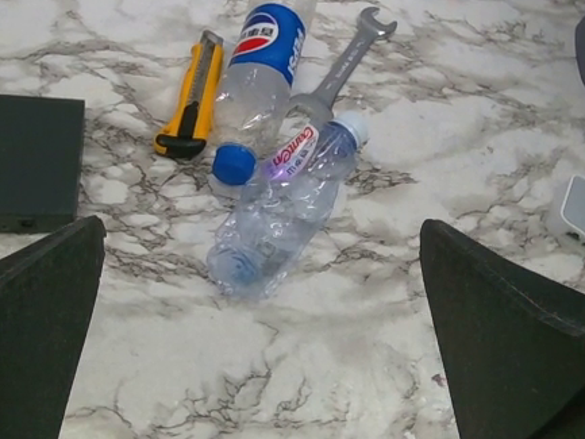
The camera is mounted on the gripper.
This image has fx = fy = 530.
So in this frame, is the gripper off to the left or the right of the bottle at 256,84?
right
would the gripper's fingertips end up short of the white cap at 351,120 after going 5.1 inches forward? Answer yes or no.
yes
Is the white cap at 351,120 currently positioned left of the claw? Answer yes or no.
no
